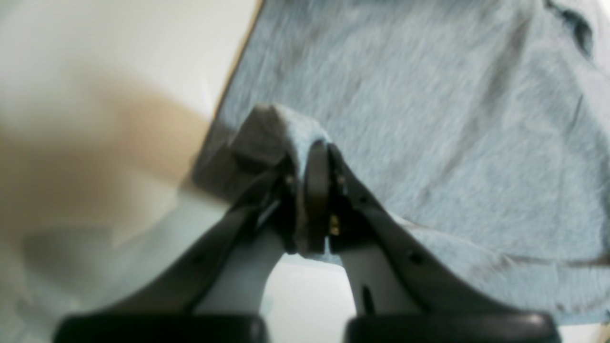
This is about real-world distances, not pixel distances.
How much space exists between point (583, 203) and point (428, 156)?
0.199 meters

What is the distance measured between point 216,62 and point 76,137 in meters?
0.109

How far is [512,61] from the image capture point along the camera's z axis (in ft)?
0.929

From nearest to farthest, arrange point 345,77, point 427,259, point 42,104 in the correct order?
point 427,259
point 42,104
point 345,77

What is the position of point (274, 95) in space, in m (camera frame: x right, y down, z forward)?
(-0.030, -0.067, 0.219)

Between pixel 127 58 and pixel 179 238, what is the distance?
0.133 metres

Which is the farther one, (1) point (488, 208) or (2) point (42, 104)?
(1) point (488, 208)

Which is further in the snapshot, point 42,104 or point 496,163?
point 496,163

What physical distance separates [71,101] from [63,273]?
115mm

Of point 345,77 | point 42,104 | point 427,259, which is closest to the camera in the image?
point 427,259

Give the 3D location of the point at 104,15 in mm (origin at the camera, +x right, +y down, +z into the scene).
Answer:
(-145, -111, 179)

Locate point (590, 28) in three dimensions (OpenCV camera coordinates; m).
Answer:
(0.351, -0.183, 0.315)

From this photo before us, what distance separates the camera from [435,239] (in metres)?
0.247

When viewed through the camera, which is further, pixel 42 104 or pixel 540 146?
pixel 540 146

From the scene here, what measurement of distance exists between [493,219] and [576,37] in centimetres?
27.4

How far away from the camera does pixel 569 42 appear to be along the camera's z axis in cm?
31.4

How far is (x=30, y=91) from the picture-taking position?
0.167 m

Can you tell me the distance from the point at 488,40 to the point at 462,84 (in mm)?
66

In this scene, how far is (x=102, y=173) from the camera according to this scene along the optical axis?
176 millimetres

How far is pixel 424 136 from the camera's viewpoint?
250 millimetres

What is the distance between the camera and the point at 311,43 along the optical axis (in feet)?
0.749

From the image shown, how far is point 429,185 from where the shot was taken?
248mm

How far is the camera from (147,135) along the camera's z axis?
0.183 metres
